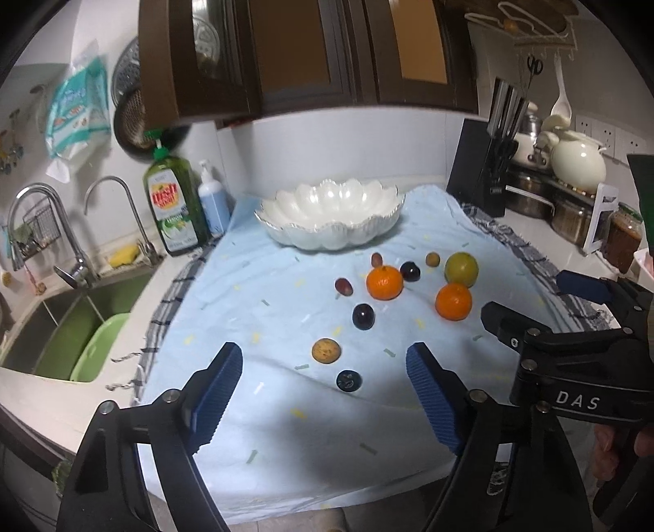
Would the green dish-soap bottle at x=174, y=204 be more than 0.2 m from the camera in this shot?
yes
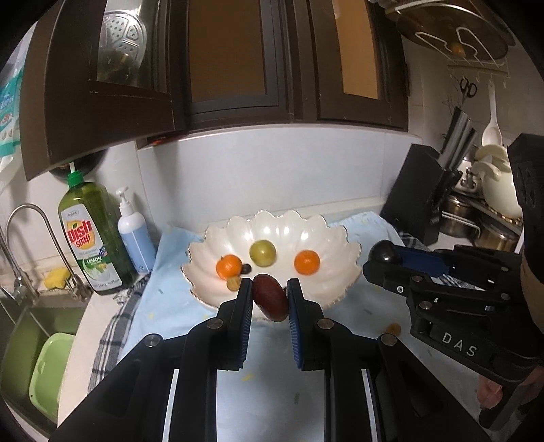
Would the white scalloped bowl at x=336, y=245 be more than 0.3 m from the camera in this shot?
yes
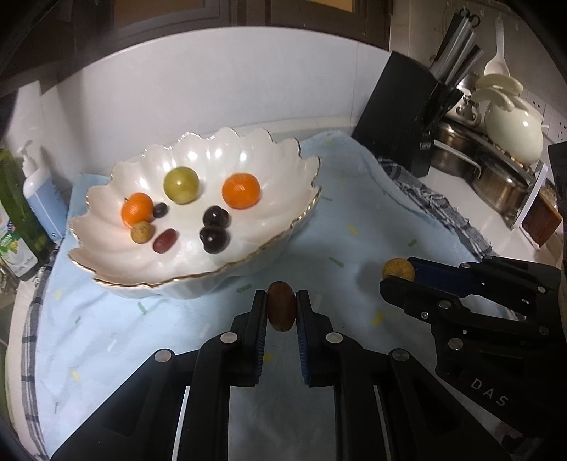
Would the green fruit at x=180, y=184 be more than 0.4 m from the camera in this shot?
no
